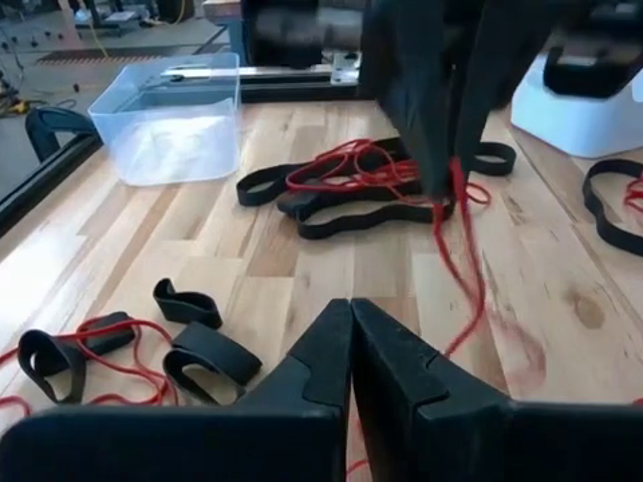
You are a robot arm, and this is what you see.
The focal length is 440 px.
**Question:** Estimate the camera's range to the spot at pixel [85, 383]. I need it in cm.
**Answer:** About 25.4 cm

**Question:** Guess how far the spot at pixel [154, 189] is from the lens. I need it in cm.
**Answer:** About 44.1 cm

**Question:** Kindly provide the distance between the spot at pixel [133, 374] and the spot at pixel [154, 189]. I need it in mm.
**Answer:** About 233 mm

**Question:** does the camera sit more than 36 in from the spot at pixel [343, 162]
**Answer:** No

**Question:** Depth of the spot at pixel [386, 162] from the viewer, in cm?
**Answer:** About 43.8 cm

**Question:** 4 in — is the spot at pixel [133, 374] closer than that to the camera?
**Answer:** No

